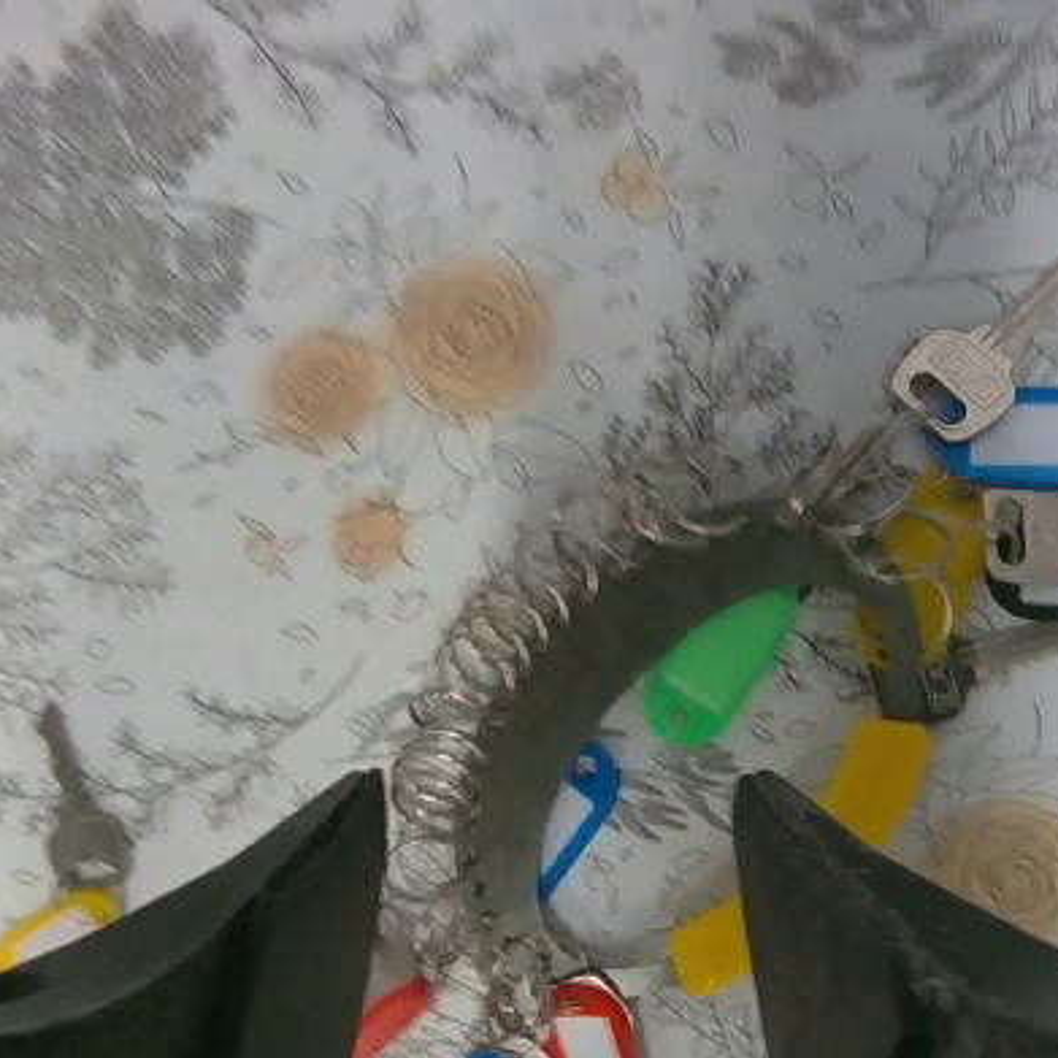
Suppose a robot labels objects in order along a horizontal pass, and the yellow tag at (66, 918) gets a later label than the yellow-tagged key at (886, 759). Did it start at the right or left?
right
Suppose the green key at (699, 688) was accidentally set down in the yellow tag at (66, 918)'s spot. To return it, should it go right or left in this view?
right
A card covers exactly one half of the image, left or right. Which half must it be if the yellow-tagged key at (886, 759) is showing?
left
Which side edge, left or right, could the green key at (699, 688) reach only after the longer sideways trip?
left
